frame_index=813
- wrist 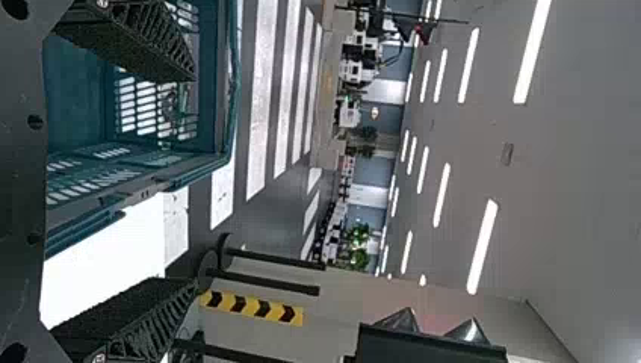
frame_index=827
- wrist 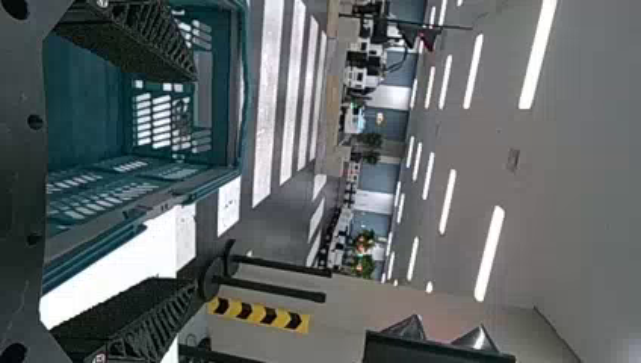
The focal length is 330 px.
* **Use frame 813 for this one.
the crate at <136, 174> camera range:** 29 cm
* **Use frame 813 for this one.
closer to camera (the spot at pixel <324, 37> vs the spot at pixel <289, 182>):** The spot at pixel <289, 182>
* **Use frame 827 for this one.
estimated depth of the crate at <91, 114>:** 36 cm
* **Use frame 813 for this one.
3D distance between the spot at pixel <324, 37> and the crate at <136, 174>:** 642 cm
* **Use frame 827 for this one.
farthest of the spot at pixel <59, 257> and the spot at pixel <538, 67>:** The spot at pixel <538, 67>
